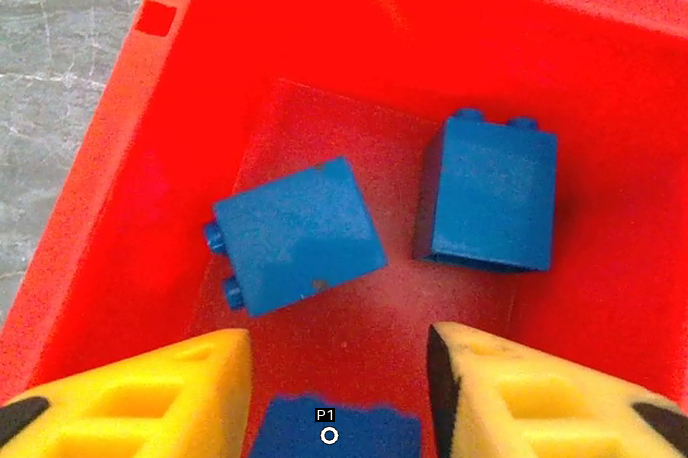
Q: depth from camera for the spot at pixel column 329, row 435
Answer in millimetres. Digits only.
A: 85
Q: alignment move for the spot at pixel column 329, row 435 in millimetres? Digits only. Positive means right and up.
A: -1, -6
